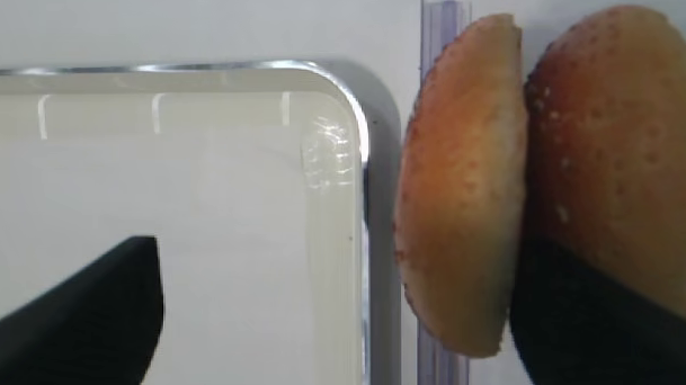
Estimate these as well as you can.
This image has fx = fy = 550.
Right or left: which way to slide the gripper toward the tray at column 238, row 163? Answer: Left.
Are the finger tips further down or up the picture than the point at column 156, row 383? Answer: Up.
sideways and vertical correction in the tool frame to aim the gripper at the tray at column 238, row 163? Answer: Left: 0.042 metres, down: 0.021 metres.
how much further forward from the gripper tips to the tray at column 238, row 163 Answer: 0.115 metres.
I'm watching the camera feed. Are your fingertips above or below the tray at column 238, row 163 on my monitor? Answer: Below.
